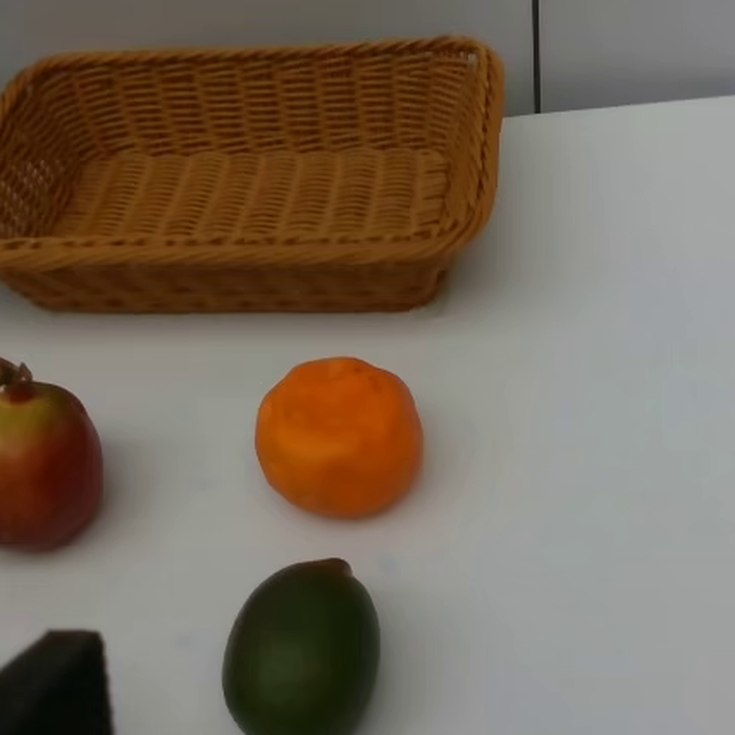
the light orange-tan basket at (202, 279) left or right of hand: left
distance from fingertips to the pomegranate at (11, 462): 13.6 inches
